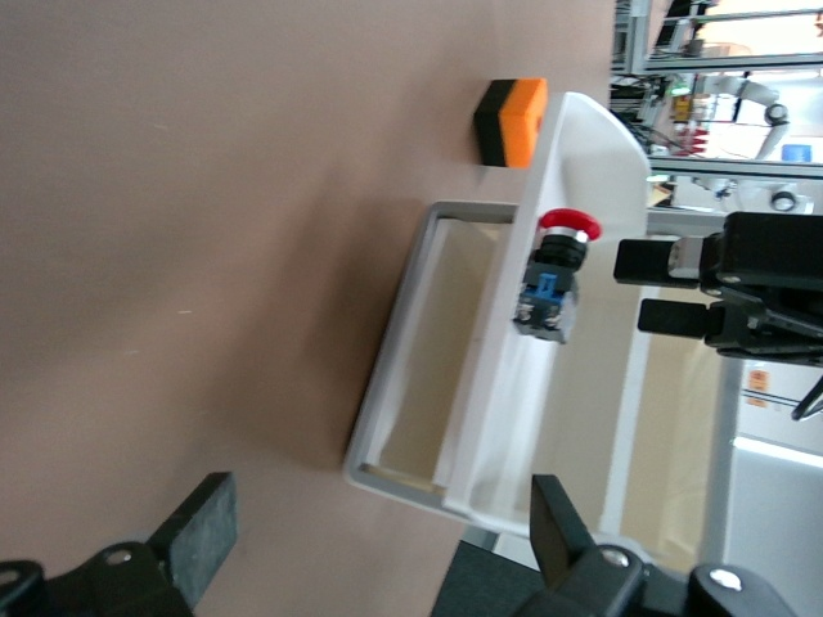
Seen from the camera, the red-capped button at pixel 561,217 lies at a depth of 34 cm.
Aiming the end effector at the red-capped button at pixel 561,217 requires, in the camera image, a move up.
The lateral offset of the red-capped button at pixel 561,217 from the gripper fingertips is 11 cm right.
